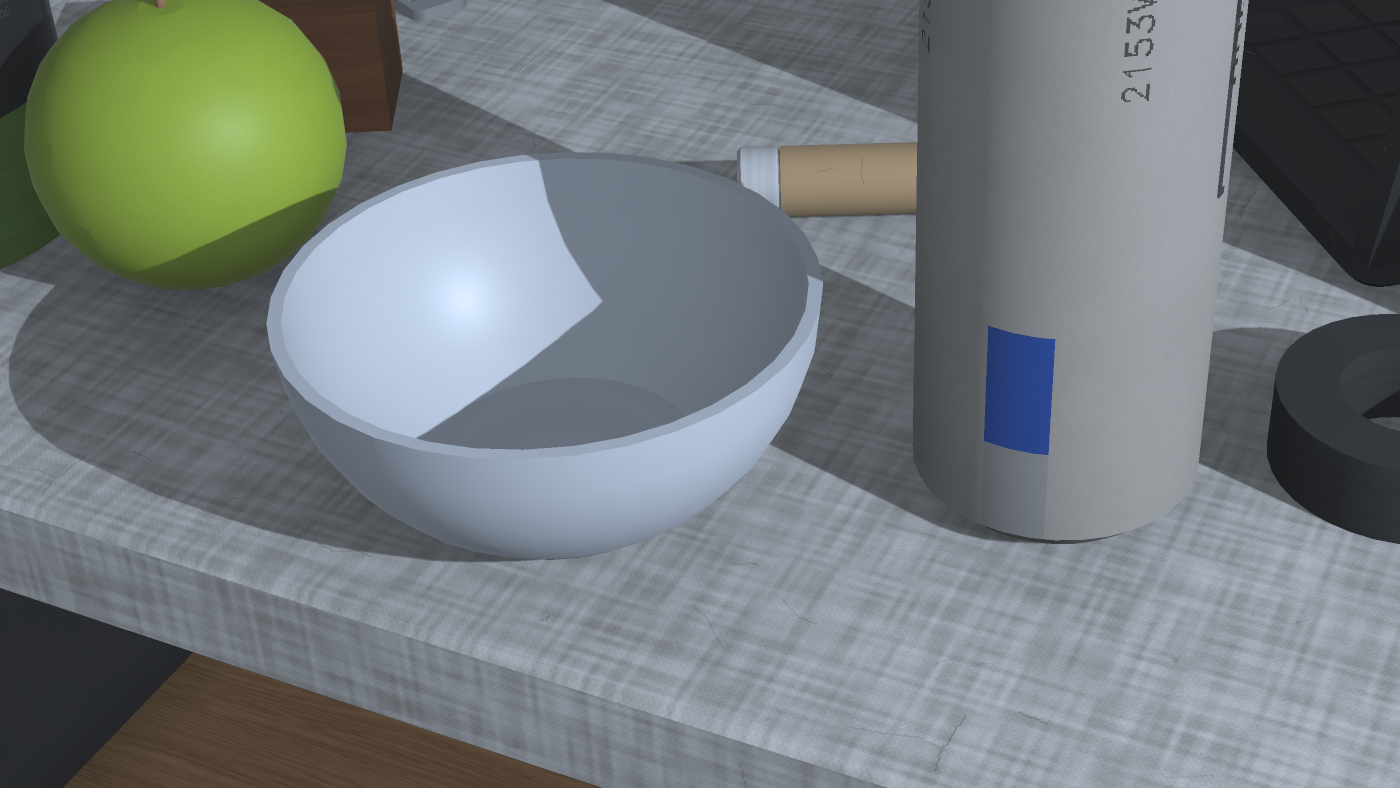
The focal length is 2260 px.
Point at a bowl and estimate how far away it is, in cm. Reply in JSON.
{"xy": [548, 347], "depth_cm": 52.9}
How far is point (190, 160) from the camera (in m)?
0.529
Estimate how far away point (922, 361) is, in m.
0.472
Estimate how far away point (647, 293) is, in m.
0.526
